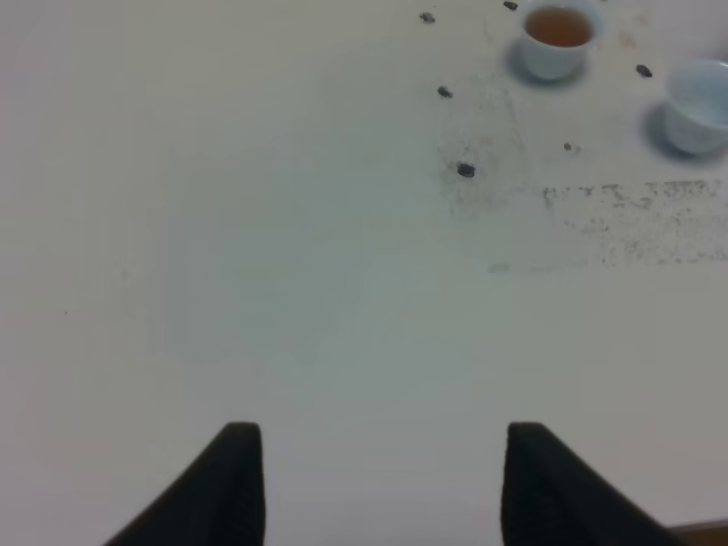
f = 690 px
What distance along the pointing axis separates the jaws from the filled teacup at (556, 39) (inches)? -> 15.4 inches
Fingertips to the empty teacup at (695, 104): how far (inches)? -> 16.0 inches
What's the planar correction from the current tool axis to the filled teacup at (556, 39) (inches)? -> Right by 4.9 inches / up by 1.6 inches
